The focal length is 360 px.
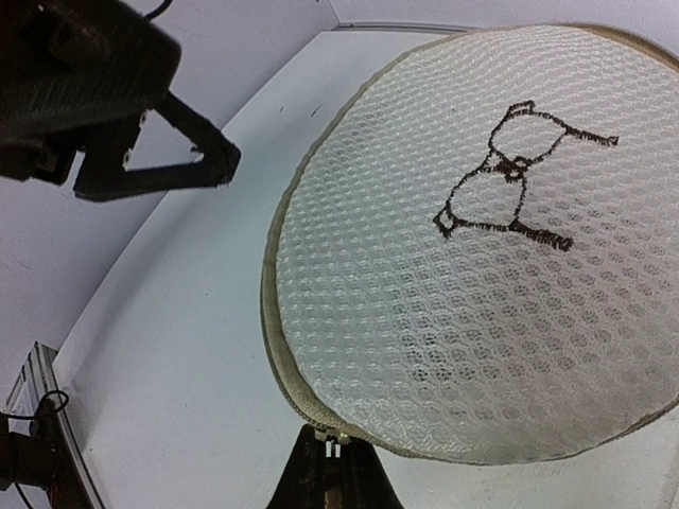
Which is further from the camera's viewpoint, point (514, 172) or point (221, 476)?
point (221, 476)

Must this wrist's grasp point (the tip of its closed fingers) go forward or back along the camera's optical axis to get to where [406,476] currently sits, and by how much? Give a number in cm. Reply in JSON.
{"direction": "forward", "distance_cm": 10.7}

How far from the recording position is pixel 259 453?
24.8cm

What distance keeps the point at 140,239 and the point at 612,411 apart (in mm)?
526

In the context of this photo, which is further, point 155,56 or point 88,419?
point 88,419

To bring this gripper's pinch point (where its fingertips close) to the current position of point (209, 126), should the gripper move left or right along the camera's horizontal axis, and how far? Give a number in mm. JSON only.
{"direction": "left", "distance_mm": 52}

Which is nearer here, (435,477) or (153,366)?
(435,477)

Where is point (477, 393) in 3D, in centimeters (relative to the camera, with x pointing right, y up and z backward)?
(3.0, -2.9, -6.8)

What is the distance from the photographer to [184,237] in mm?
418

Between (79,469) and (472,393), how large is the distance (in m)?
0.452

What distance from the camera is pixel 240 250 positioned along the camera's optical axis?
36.3 cm

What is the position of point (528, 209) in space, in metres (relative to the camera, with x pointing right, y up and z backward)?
(0.049, 0.011, -0.081)

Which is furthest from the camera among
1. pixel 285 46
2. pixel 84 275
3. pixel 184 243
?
pixel 285 46

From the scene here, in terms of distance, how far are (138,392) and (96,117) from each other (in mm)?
355

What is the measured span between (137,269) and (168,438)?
0.233 meters

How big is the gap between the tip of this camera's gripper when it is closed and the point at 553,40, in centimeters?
15.1

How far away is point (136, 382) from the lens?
338mm

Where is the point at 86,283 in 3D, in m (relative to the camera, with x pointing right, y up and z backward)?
(-0.364, -0.042, -0.457)

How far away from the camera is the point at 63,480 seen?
11.23 inches

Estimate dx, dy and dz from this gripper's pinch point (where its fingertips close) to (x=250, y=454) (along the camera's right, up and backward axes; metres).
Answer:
(-0.064, -0.104, -0.157)

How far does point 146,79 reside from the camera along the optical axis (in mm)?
61

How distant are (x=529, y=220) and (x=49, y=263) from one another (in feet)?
1.796

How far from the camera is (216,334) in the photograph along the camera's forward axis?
32.2 centimetres

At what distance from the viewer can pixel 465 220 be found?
0.087 metres

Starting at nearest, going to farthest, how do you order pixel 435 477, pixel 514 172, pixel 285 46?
1. pixel 514 172
2. pixel 435 477
3. pixel 285 46

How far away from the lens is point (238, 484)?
241 mm

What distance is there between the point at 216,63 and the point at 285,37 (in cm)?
13.2
